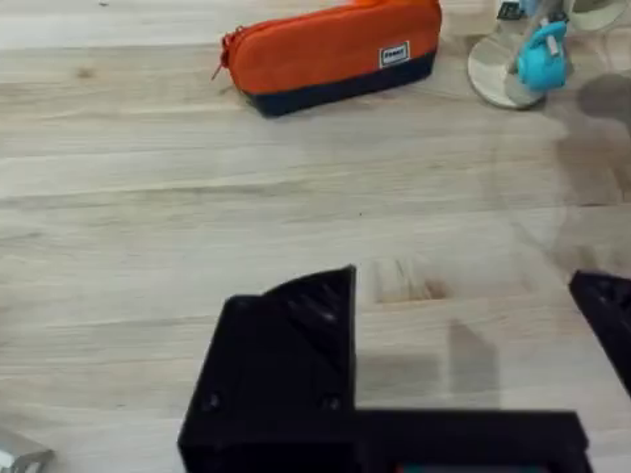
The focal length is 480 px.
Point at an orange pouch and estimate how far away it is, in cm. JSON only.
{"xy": [330, 54], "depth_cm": 49.5}
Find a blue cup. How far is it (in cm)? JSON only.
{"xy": [540, 66], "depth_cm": 48.6}
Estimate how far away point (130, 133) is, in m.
0.532
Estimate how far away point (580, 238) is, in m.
0.517
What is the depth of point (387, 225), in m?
0.512
